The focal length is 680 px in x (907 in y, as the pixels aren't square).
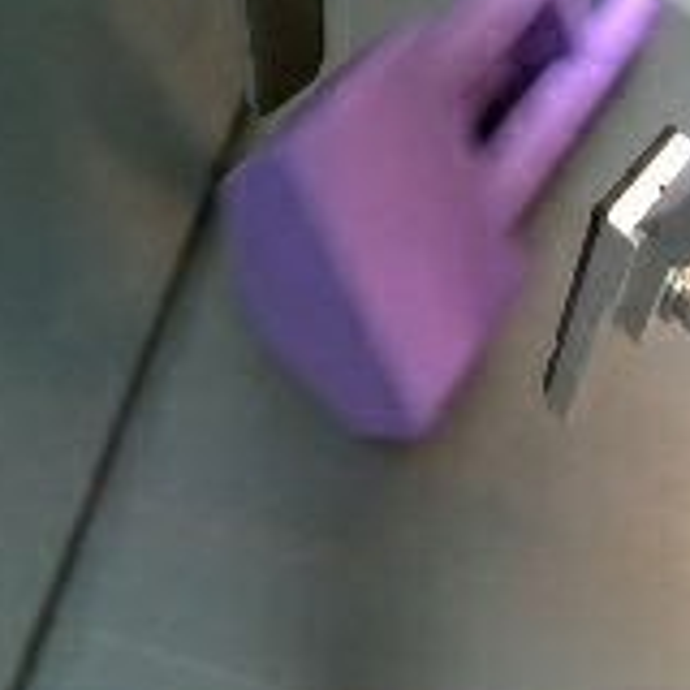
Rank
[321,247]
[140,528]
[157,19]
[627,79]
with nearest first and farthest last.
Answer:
[321,247]
[140,528]
[157,19]
[627,79]

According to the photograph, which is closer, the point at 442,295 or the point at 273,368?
the point at 442,295

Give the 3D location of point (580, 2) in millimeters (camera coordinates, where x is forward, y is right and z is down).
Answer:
(179, 63, -69)

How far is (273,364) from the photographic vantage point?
168 millimetres

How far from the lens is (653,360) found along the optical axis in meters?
0.17

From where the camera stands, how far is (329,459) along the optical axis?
0.16m

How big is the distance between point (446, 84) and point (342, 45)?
0.09m

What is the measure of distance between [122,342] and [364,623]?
2.84 inches

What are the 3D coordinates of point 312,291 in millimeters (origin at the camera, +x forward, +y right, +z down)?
(137, -6, -8)

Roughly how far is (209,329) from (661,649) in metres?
0.12

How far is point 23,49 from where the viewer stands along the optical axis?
150 mm

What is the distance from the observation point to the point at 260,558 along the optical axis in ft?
0.48

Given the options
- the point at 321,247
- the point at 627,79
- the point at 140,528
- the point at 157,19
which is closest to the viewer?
the point at 321,247

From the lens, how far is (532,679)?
0.14 m

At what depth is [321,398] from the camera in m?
0.16

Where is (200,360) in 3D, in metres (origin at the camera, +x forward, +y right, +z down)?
(0.169, -0.036, 0.003)

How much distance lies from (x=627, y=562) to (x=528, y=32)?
0.10m

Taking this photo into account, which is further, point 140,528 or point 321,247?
point 140,528

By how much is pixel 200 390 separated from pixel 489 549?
0.241 feet

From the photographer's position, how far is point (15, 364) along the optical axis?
138mm

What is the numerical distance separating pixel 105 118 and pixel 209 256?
0.04 m

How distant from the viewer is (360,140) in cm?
12.8

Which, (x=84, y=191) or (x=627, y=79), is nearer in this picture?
(x=84, y=191)
